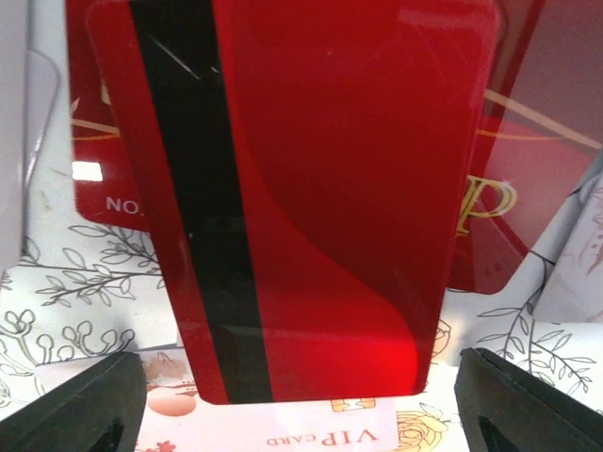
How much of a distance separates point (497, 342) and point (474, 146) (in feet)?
0.171

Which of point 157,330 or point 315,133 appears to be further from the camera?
point 157,330

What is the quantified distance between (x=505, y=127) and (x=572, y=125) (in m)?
0.011

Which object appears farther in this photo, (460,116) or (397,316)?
(397,316)

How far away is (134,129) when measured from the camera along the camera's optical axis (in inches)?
2.48

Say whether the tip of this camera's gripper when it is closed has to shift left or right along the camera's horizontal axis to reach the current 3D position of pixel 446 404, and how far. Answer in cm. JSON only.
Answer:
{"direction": "right", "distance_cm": 3.8}

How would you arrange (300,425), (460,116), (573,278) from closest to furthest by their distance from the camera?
(460,116) → (573,278) → (300,425)

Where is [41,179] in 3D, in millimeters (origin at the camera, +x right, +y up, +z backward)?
(-44, 8, -68)

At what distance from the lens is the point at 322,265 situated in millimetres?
78

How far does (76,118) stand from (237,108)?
26mm

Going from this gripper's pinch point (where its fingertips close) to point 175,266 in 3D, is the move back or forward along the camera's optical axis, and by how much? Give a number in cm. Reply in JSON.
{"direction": "back", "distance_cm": 1.8}

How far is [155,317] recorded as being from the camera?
0.286ft

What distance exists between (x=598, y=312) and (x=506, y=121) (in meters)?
0.055

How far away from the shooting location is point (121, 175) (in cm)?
6.8

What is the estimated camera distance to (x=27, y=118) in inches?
2.45

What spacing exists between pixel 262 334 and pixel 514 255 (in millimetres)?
54

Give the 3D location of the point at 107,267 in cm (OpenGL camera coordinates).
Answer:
(-3.8, -0.8, -7.9)

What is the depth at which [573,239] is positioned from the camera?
0.079 m

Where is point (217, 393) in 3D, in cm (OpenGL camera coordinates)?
(-2.1, -4.1, -9.9)

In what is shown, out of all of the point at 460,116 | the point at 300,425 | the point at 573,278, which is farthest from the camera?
the point at 300,425

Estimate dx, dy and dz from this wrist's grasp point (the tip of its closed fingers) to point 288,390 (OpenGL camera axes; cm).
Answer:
(-0.4, -0.6, -0.4)

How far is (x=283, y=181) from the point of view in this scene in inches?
2.71

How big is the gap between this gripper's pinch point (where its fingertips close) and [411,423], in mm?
40

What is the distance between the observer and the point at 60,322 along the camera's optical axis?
0.087 meters

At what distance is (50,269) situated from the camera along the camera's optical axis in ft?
0.260

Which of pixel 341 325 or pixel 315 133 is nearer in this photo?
pixel 315 133

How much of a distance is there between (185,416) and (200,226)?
0.210 feet
